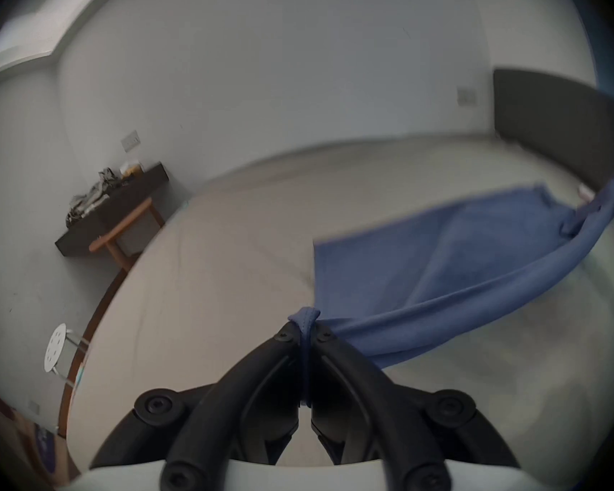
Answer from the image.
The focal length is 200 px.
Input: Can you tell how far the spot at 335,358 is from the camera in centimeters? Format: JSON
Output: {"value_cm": 7.6}
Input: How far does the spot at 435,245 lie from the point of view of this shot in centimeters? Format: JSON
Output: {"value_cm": 32.4}
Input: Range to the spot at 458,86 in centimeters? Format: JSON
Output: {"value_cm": 74.5}
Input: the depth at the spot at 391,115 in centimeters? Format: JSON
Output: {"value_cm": 92.1}
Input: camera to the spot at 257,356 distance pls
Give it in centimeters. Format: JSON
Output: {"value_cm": 7.6}
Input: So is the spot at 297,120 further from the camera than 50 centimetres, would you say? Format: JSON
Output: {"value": true}
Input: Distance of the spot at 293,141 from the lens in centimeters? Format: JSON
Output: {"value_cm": 102.6}
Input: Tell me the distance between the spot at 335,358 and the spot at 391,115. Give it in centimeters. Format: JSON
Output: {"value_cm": 123.2}
